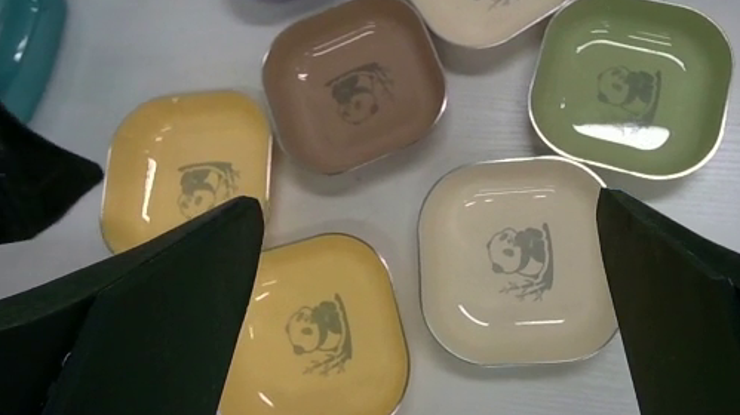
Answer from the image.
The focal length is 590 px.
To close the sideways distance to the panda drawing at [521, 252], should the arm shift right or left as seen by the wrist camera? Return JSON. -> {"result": "right"}
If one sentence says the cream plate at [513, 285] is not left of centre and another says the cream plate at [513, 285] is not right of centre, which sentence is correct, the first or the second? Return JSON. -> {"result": "the first"}
